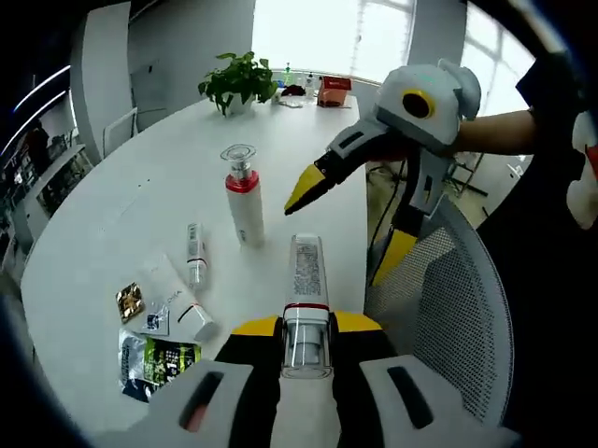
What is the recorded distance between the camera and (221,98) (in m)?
0.730

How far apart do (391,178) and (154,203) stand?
1.943 m

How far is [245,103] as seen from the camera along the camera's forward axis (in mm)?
745

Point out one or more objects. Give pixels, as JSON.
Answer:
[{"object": "table", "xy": [112, 233]}, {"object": "clear bottle", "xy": [306, 289]}]

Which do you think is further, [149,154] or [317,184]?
[149,154]

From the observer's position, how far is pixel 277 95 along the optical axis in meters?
1.002

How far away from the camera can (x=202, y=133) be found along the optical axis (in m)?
0.668

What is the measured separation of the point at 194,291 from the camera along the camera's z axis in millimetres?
261

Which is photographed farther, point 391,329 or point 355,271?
point 355,271

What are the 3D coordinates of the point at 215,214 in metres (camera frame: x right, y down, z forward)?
(-0.180, -0.019, 0.375)

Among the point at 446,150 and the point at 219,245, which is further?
the point at 219,245

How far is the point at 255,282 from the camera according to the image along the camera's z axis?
286mm

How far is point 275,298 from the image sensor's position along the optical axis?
0.273 m

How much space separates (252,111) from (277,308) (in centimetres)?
96.9

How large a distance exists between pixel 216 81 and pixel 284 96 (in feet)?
2.123

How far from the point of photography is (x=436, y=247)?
0.227 m

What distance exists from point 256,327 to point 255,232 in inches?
8.80

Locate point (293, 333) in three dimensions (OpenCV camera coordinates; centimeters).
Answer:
(-0.5, 5.9, 9.5)
